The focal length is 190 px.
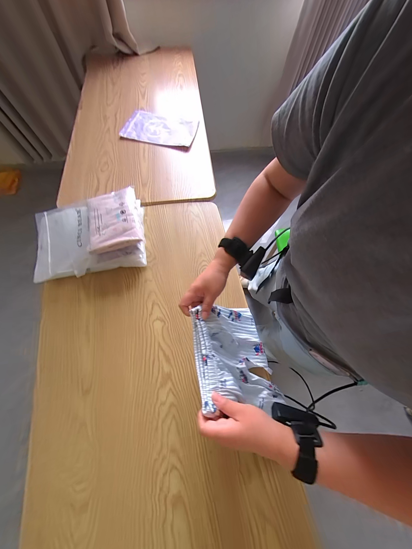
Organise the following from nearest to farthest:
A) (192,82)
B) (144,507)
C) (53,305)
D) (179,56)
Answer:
(144,507) → (53,305) → (192,82) → (179,56)

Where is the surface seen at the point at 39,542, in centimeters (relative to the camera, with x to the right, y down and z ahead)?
(-32.9, 52.9, 38.0)

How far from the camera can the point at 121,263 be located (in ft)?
1.927

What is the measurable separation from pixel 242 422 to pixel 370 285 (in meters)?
0.251

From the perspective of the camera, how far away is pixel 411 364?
159mm

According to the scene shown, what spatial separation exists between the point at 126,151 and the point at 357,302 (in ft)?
3.259

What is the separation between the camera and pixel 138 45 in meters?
1.176

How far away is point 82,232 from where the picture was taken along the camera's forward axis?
555mm

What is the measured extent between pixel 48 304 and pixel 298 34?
6.070 ft

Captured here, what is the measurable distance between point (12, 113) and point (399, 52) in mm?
1997

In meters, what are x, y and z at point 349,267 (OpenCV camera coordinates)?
(0.146, -0.007, 0.196)

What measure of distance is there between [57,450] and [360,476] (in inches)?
22.55

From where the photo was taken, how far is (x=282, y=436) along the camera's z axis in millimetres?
270

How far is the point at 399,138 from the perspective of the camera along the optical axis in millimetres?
144

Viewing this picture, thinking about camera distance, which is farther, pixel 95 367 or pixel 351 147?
pixel 95 367

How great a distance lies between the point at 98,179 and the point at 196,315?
71.6 centimetres

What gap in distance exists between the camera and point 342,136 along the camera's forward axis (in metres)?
0.178

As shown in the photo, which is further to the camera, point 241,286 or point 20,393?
point 20,393

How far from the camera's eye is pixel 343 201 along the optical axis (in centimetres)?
18.6

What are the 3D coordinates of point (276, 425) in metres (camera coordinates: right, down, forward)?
(0.103, 0.222, 0.283)

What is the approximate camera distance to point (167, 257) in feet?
2.097

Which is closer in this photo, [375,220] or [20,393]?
[375,220]

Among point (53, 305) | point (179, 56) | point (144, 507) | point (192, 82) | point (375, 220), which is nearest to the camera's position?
point (375, 220)
